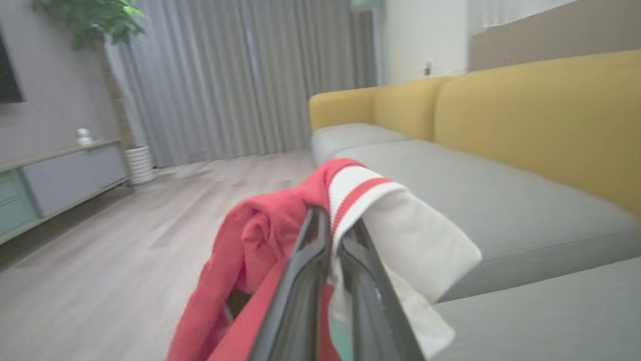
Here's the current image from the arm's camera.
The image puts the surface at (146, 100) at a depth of 11 feet.
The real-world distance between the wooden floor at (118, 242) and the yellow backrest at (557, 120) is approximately 7 feet.
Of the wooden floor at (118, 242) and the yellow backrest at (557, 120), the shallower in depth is the yellow backrest.
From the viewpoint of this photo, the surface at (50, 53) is 7 feet away.
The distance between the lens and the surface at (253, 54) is 11 feet.
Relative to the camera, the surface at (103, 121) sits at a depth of 9 feet.
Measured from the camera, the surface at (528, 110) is 3 feet away.
